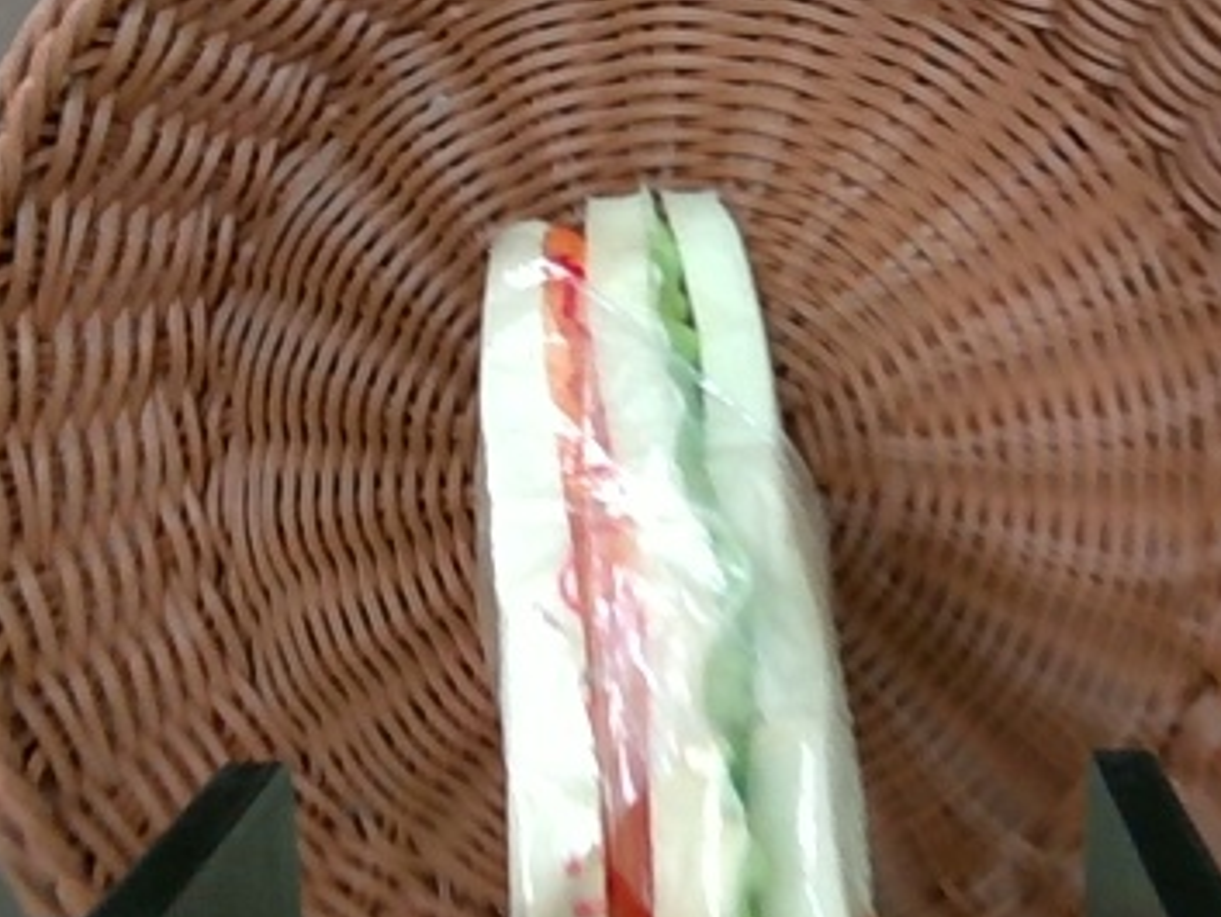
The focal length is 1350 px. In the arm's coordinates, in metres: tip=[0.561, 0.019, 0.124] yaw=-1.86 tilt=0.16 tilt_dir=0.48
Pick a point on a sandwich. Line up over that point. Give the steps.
Sandwich: pixel (665, 645)
Where the gripper would land: (723, 631)
Error right in the image ≈ -0.008 m
Error up in the image ≈ -0.001 m
Image right, in the arm's axes = (cos(yaw), sin(yaw)) = (cos(-1.86), sin(-1.86)) = (-0.285, -0.958)
Image up, in the arm's axes = (-sin(yaw), cos(yaw)) = (0.958, -0.285)
Move = error right × image right + error up × image up = -0.008 × (-0.285, -0.958) + (-0.001) × (0.958, -0.285) = (0.001, 0.008) m
Goal = tip + move = (0.561, 0.019) + (0.001, 0.008) = (0.562, 0.027) m
Distance to move = √(0.001² + 0.008²) = 0.008 m
Lined up before the move (within 0.02 m)? 0.008 < 0.02, so yes
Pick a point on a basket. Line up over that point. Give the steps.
Basket: pixel (1118, 122)
Where the gripper would land: (723, 631)
Error right in the image ≈ 0.069 m
Error up in the image ≈ 0.078 m
Image right, in the arm's axes = (cos(yaw), sin(yaw)) = (cos(-1.86), sin(-1.86)) = (-0.285, -0.958)
Image up, in the arm's axes = (-sin(yaw), cos(yaw)) = (0.958, -0.285)
Move = error right × image right + error up × image up = 0.069 × (-0.285, -0.958) + 0.078 × (0.958, -0.285) = (0.055, -0.088) m
Goal = tip + move = (0.561, 0.019) + (0.055, -0.088) = (0.616, -0.069) m
Distance to move = √(0.055² + (-0.088)²) = 0.104 m
Lined up before the move (within 0.02 m)? 0.104 ≥ 0.02, so no
